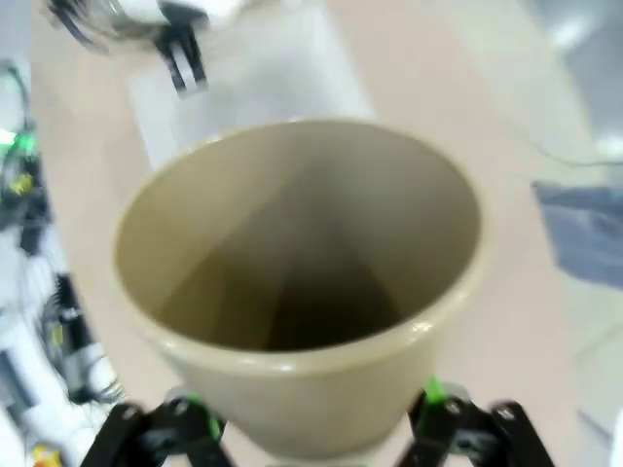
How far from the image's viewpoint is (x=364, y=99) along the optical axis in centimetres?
37.2

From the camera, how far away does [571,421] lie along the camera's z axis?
0.395m

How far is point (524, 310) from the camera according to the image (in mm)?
382

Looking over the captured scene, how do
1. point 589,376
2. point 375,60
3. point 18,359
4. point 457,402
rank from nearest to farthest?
point 457,402 < point 375,60 < point 589,376 < point 18,359

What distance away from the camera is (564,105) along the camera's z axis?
1.299ft

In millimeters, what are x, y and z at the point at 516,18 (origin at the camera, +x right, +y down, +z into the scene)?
(296, -331, 378)

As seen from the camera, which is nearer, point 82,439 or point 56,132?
point 56,132

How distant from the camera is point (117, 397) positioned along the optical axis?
563mm

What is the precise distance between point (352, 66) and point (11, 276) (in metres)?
0.762

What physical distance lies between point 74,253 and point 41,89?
0.263 meters

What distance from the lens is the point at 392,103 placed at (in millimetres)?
371

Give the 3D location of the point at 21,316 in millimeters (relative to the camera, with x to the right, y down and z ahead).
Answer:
(-624, 153, 560)

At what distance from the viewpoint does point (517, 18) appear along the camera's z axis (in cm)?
37.8

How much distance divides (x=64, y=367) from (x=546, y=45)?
977 mm

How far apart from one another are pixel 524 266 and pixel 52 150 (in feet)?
2.102

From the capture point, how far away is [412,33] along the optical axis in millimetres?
365

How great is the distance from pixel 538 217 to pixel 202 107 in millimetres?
425

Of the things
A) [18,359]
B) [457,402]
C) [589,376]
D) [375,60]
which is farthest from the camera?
[18,359]

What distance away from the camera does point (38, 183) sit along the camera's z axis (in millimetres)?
519

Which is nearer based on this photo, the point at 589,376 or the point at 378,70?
the point at 378,70

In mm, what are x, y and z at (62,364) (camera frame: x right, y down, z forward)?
(-468, 222, 516)

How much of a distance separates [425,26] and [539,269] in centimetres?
33.3

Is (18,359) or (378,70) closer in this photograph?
(378,70)
